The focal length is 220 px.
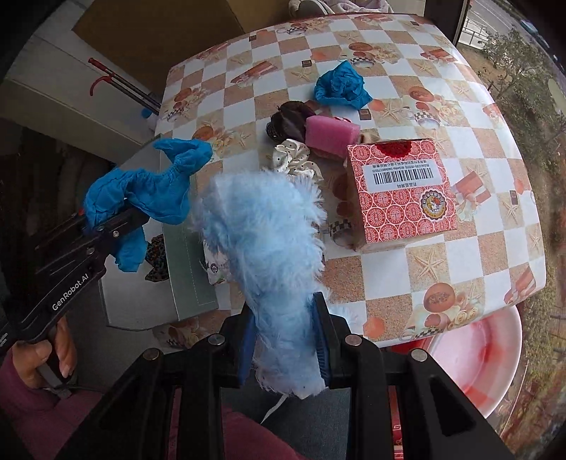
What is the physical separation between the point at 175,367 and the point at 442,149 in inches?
16.02

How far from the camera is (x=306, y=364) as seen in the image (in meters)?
0.100

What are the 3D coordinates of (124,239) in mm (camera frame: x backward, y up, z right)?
(-145, -6, -130)

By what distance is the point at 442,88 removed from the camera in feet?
0.901

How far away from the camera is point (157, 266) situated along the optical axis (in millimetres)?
304

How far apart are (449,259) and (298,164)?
25.6 cm

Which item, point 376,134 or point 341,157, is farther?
point 376,134

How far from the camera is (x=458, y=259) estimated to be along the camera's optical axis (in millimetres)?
241

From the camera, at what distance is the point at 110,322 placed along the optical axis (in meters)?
0.276

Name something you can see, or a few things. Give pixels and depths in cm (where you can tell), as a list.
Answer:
- cloth (148, 191): 14.3 cm
- pink basin (478, 358)
- checkered table (460, 248): 24.3 cm
- pink sponge (329, 136): 25.9 cm
- white dotted scrunchie (295, 158): 28.0 cm
- red patterned carton (400, 191): 14.0 cm

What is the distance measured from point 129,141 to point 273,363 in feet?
4.090

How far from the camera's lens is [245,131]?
1.186 feet

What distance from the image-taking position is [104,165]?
1.150 metres

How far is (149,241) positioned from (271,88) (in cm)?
38.6

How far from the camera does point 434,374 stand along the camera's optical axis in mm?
48

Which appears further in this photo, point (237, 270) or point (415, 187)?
point (415, 187)

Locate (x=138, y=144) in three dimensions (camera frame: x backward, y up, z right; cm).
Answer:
(-94.0, 47.9, -78.4)

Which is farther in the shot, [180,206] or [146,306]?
[146,306]
